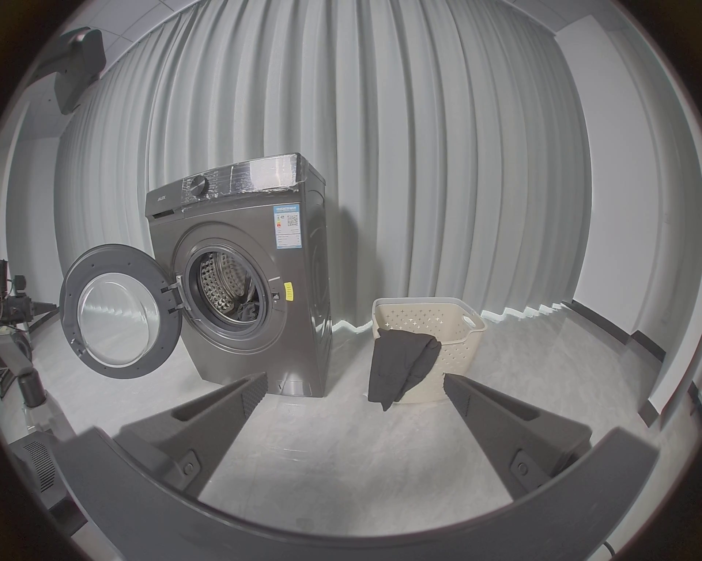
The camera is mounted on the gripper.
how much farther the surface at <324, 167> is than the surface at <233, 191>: 45.7 cm
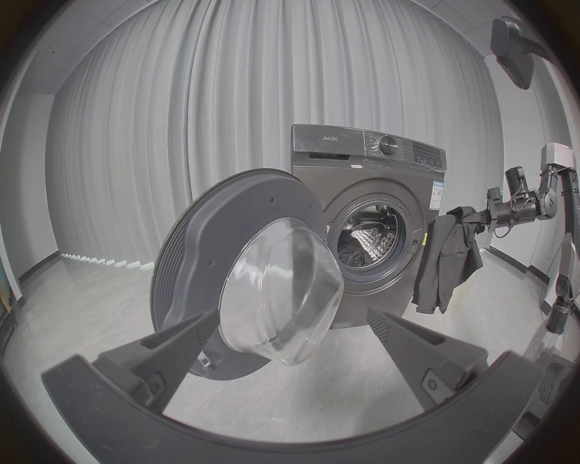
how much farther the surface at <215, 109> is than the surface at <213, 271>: 58.4 cm
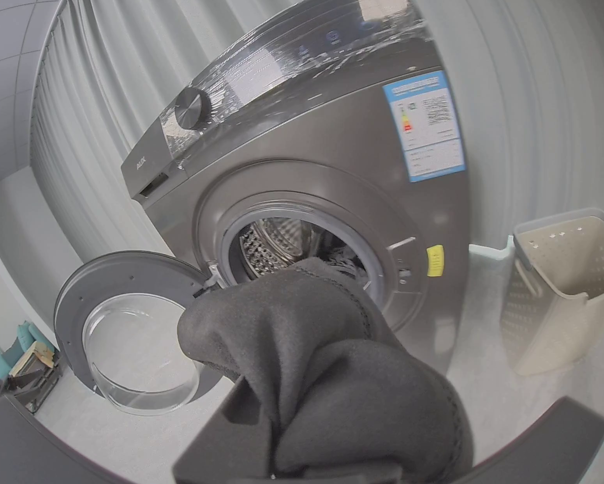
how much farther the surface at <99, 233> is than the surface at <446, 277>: 125.1 cm
